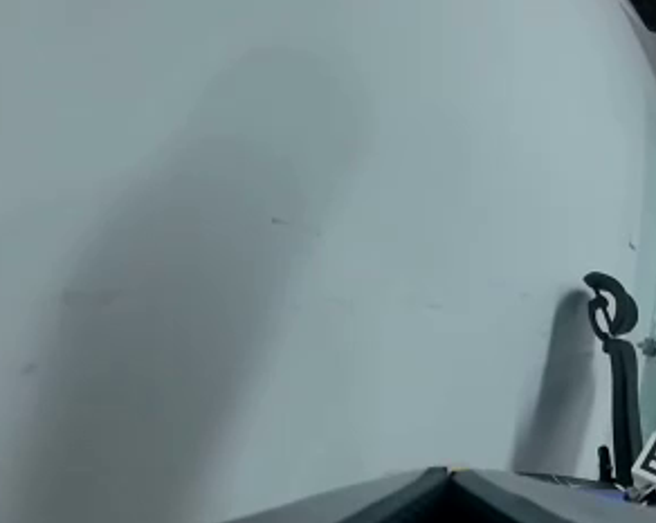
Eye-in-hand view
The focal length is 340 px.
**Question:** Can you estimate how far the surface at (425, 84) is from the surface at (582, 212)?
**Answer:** Approximately 62.6 centimetres.

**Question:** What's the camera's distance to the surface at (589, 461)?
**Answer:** Approximately 90.2 centimetres.

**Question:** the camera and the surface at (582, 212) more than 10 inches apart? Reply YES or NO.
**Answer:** YES.

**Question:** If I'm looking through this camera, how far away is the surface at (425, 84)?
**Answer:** Approximately 53.9 centimetres.

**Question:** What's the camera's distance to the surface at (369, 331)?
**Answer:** Approximately 50.1 centimetres.

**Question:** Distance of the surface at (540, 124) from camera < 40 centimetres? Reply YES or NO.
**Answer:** NO.

